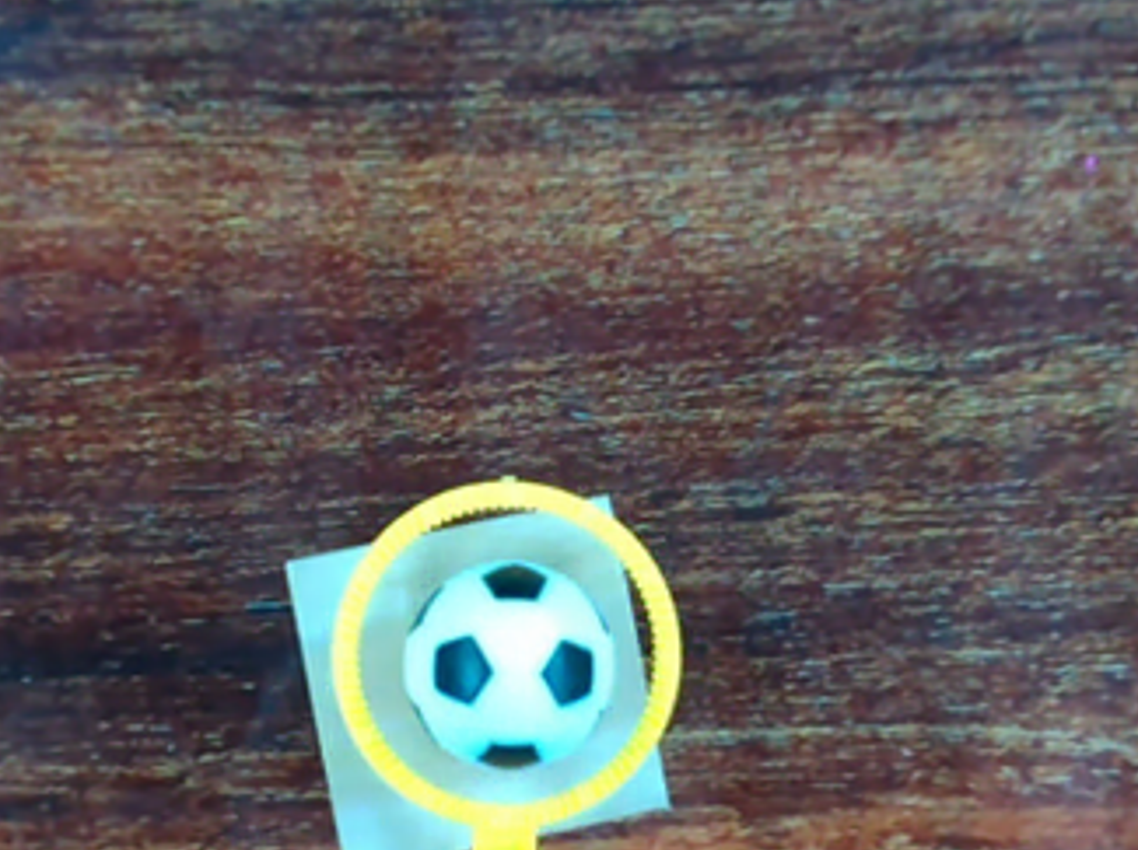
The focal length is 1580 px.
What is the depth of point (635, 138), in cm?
34.6
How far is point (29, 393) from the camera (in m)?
0.34
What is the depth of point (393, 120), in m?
0.34
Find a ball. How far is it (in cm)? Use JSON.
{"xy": [509, 645], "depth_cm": 25.2}
